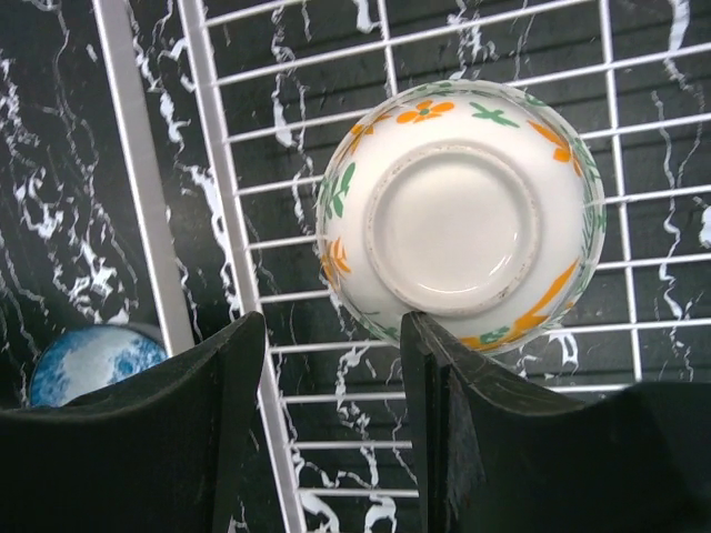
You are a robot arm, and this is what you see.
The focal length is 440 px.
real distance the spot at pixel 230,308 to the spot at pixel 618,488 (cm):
25.2
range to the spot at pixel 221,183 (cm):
25.4
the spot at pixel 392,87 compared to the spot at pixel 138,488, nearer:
spot at pixel 138,488
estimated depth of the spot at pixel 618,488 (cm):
4.2
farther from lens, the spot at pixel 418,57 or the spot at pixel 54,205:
spot at pixel 54,205
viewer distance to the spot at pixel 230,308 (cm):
27.1
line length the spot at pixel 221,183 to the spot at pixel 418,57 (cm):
12.9
